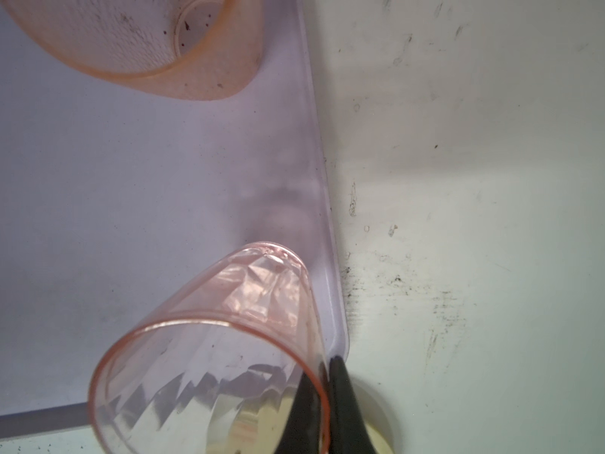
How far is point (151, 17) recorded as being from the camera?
13.7 cm

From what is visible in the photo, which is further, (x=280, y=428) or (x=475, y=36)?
(x=475, y=36)

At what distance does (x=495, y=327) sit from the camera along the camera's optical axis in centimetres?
18.0

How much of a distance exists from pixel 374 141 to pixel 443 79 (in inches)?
2.07

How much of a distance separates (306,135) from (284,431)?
0.435 feet

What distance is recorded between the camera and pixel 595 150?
0.15m

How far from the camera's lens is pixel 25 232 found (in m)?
0.18

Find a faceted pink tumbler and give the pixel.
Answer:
(206, 345)

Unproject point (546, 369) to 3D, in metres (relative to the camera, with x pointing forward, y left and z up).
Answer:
(0.186, -0.194, -0.106)

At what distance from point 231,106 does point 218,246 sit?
8.0 cm

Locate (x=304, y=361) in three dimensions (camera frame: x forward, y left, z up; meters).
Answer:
(0.087, -0.001, -0.043)

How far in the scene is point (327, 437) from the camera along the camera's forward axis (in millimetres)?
68

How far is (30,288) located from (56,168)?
8.0 centimetres

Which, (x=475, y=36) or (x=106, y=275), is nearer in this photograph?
(x=475, y=36)

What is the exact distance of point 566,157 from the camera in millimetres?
151

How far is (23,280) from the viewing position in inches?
7.22

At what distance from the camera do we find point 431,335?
0.18 meters
